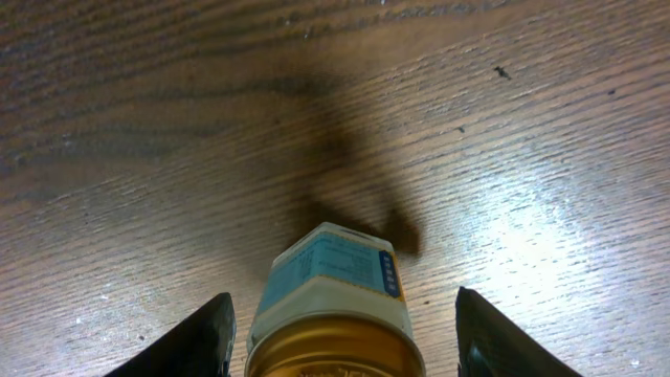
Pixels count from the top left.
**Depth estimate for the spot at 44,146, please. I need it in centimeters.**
10.4 centimeters

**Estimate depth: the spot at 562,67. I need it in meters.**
0.091 meters

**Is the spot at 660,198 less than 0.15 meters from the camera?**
Yes

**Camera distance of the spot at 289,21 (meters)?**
0.089 meters

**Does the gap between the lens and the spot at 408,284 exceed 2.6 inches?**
Yes

